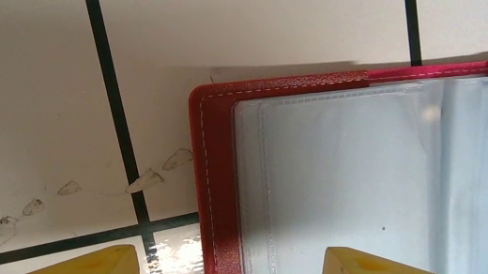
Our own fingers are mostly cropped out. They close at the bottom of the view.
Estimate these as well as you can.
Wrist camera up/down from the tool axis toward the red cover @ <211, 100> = up
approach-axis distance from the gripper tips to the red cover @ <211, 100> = 1.5 in
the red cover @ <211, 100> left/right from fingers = left 0.2 in
